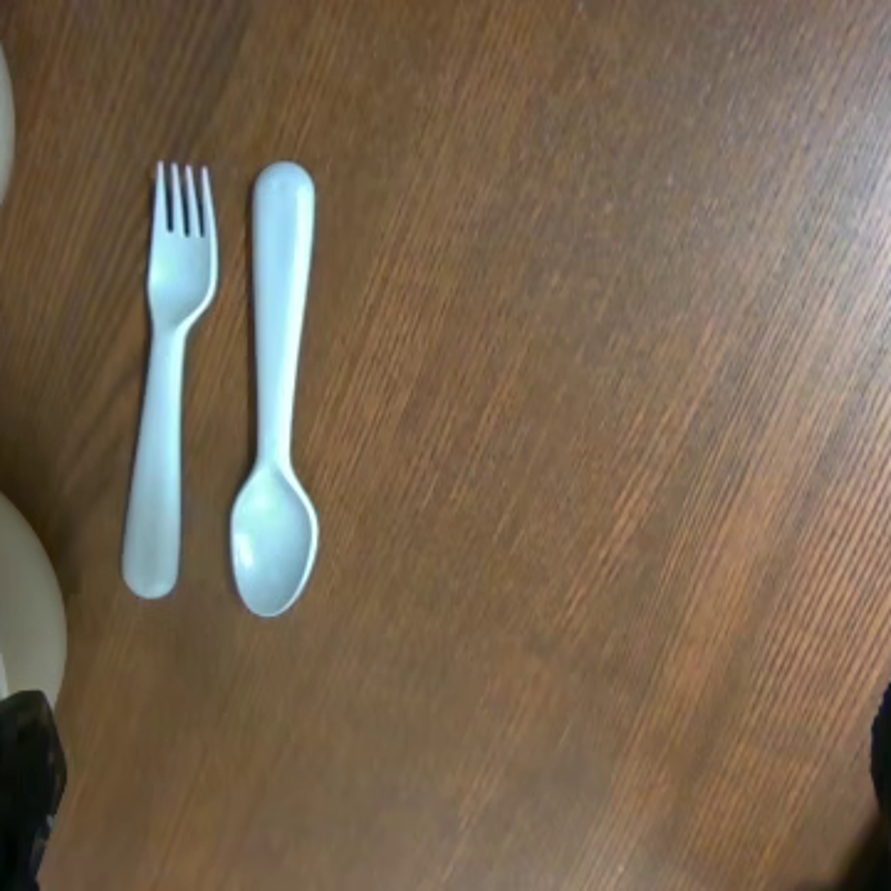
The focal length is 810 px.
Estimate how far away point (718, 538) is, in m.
0.283
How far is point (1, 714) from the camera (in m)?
0.085
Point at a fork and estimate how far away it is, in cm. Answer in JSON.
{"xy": [169, 372], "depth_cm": 29.2}
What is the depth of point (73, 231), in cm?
29.7
